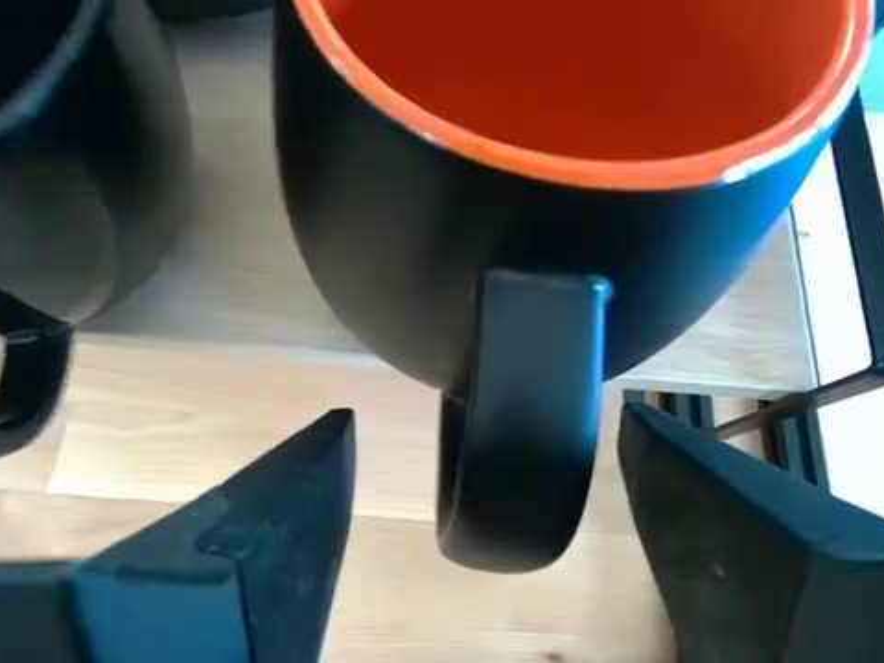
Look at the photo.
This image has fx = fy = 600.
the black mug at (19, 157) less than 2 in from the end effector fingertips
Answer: no
